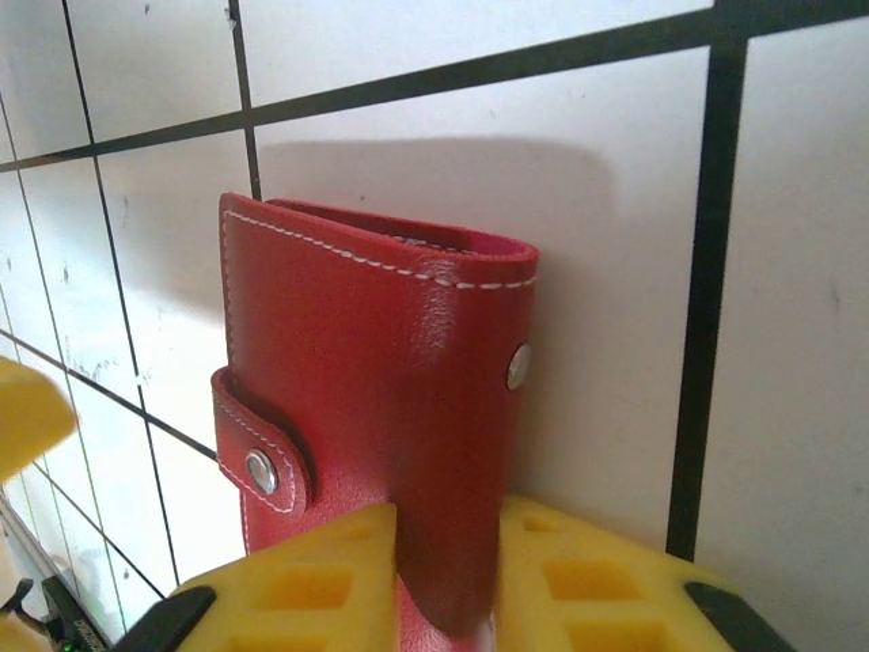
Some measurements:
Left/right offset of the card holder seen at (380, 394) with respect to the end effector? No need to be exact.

left: 10 millimeters

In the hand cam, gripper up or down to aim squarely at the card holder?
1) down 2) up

2) up

